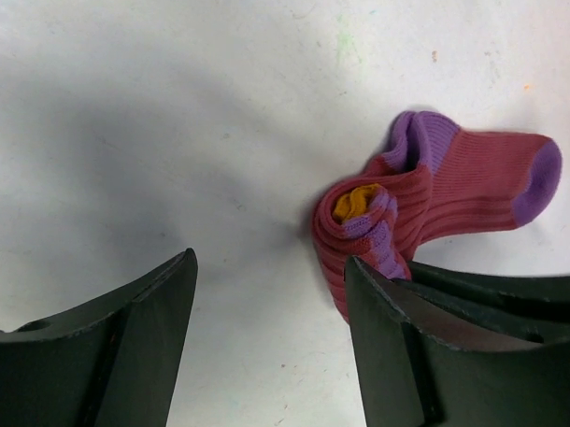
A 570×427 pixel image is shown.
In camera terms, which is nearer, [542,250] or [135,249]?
[135,249]

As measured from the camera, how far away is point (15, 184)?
0.386 feet

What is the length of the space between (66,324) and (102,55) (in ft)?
0.282

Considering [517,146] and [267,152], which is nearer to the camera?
[267,152]

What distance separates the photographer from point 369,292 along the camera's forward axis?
107mm

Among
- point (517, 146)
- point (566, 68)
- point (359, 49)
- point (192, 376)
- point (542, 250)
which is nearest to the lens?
point (359, 49)

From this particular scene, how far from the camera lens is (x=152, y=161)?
0.139 metres

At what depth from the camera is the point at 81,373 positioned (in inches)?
2.62

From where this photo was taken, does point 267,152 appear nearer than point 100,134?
No

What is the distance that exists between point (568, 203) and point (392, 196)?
1.045 feet

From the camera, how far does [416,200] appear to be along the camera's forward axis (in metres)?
0.197

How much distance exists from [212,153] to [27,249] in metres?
0.075

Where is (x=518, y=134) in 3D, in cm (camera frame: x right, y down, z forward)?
(16.1, -5.5, 25.1)

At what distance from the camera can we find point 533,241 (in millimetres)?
373

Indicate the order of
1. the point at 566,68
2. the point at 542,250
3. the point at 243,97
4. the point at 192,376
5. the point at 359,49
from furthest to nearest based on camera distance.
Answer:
the point at 542,250 → the point at 566,68 → the point at 192,376 → the point at 359,49 → the point at 243,97

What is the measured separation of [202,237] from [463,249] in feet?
0.754

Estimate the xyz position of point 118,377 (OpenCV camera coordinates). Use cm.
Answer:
(-3.8, 3.7, 8.1)

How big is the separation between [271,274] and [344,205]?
0.175ft

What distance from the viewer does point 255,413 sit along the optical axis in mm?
238

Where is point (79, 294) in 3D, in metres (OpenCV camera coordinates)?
(-0.081, 0.032, 0.143)

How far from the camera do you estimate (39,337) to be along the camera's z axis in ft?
0.203

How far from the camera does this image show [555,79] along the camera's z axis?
270 millimetres

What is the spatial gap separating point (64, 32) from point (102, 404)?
0.104 m
